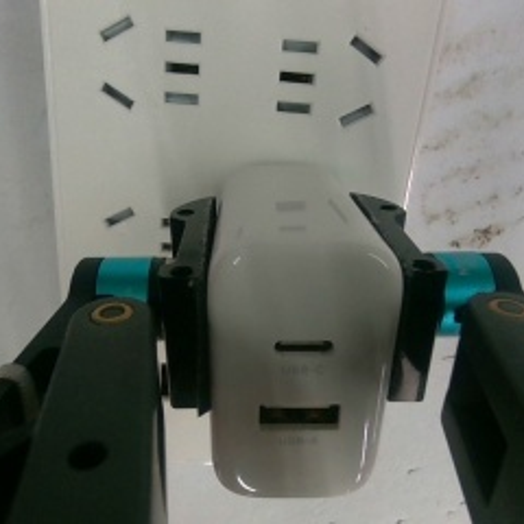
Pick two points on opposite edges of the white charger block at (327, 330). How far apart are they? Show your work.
True size ≈ 3.2 cm
Opposite edges: (210, 330), (396, 330)
Size in pixels = 396 − 210 = 186 px
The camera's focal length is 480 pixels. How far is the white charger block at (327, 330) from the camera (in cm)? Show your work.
Distance from the camera = focal length × true size / size in pixels = 480 × 3.2 / 186 = 8.3 cm
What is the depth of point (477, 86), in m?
0.131
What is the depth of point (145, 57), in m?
0.103
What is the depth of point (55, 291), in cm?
15.6
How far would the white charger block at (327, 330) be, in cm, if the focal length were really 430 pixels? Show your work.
Distance from the camera = focal length × true size / size in pixels = 430 × 3.2 / 186 = 7.4 cm
